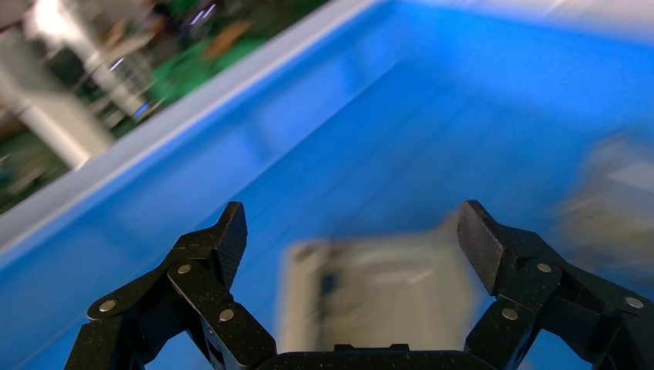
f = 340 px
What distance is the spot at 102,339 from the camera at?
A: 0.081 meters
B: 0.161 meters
A
